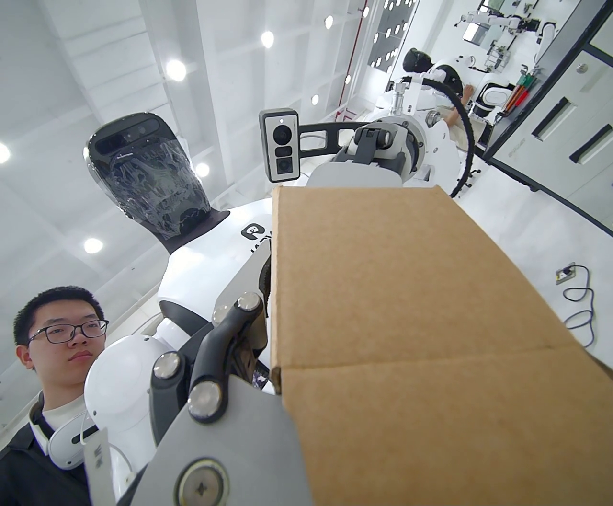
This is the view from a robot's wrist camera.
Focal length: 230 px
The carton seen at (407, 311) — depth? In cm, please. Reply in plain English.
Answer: Relative to the camera, the carton seen at (407, 311) sits at a depth of 6.6 cm.
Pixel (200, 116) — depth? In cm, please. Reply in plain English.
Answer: Relative to the camera, pixel (200, 116) sits at a depth of 423.2 cm.
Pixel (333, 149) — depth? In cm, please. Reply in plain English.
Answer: Relative to the camera, pixel (333, 149) sits at a depth of 26.5 cm.
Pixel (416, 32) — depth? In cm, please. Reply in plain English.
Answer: Relative to the camera, pixel (416, 32) sits at a depth of 495.4 cm.
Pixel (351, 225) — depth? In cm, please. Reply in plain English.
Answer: Relative to the camera, pixel (351, 225) sits at a depth of 9.1 cm.
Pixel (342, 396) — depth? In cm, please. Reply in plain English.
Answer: Relative to the camera, pixel (342, 396) sits at a depth of 5.3 cm.
